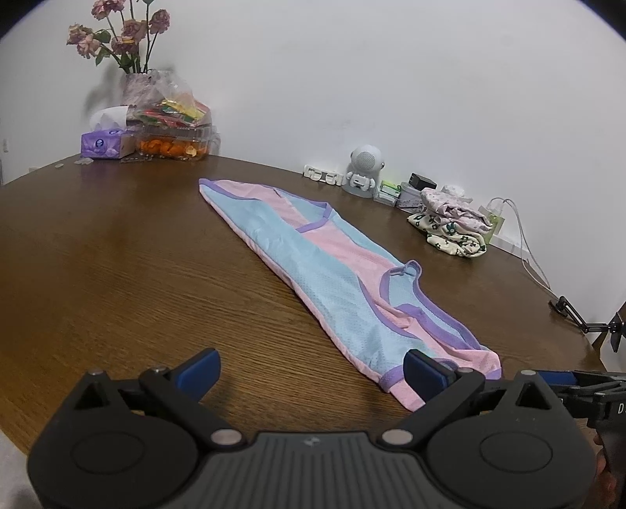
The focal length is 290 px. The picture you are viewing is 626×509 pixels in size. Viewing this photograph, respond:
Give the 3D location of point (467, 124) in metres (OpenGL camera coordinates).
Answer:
(0.409, 0.422, -0.622)

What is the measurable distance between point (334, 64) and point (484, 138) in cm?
44.8

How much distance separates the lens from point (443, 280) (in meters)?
0.433

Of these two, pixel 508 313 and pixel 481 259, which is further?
pixel 481 259

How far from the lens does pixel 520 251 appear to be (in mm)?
712

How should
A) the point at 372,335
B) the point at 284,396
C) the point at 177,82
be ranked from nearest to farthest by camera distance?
the point at 284,396 < the point at 372,335 < the point at 177,82

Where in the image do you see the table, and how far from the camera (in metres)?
(117,255), 0.286 metres

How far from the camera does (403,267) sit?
15.51 inches

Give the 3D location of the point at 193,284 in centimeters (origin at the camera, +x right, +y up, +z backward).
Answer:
(-12.4, -0.3, -28.1)

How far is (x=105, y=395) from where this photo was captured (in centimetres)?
6.7

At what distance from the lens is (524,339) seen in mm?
352

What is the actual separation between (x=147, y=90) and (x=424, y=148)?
2.480 ft

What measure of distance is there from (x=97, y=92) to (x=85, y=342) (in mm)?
1062

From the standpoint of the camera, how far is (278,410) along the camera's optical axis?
194 mm

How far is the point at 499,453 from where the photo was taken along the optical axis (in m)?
0.045

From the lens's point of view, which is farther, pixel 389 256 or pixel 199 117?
pixel 199 117

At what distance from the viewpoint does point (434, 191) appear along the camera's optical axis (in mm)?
588

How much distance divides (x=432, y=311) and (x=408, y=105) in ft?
1.904
